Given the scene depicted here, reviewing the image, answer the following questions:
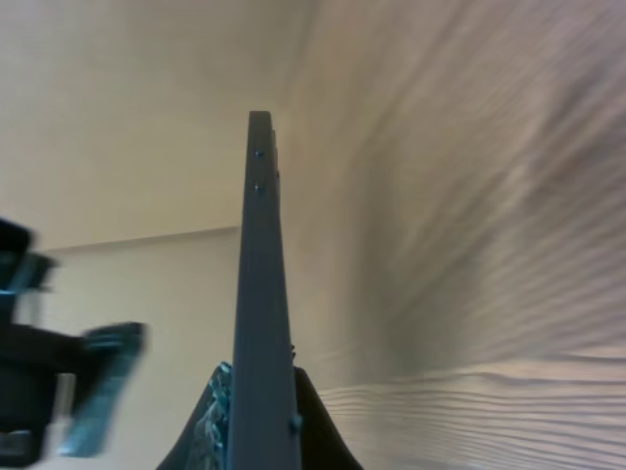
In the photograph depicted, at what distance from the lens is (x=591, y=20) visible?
0.656 ft

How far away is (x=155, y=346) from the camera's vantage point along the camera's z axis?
34.15 inches

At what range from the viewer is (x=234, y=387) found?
67 mm

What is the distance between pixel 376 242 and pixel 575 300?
0.18 metres

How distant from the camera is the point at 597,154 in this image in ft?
0.68

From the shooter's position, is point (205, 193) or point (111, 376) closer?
point (111, 376)

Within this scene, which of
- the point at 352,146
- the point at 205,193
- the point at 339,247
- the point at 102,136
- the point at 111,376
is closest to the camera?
the point at 111,376

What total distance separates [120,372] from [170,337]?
74.0 centimetres

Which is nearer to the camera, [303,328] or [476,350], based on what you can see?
[476,350]

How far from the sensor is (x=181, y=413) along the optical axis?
2.759 feet

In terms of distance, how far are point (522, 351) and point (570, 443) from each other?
51 mm

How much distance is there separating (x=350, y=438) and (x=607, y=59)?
440mm

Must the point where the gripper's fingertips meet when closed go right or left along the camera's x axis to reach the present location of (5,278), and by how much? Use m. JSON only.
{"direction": "left", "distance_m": 0.169}

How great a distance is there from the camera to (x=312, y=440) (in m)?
0.06

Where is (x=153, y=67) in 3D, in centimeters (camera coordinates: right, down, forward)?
(-17.9, -18.8, 45.8)

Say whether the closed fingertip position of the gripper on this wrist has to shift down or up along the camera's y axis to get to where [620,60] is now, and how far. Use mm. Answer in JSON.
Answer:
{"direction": "up", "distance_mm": 109}

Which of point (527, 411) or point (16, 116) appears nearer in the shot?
point (527, 411)

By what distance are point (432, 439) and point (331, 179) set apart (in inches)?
9.90

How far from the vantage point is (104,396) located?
0.636 feet

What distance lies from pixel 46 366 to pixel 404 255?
0.26 meters

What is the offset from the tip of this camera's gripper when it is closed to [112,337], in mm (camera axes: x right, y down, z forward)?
(-86, 14, 98)

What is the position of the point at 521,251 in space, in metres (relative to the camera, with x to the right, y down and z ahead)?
(0.117, 0.009, 0.252)

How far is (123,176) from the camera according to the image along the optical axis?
64.3 cm

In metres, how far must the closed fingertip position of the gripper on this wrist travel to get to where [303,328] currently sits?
0.49

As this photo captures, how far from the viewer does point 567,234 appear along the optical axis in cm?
22.6

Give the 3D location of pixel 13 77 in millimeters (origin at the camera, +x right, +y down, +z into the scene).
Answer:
(-311, -164, 409)

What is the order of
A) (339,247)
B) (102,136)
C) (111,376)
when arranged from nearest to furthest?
(111,376) → (339,247) → (102,136)
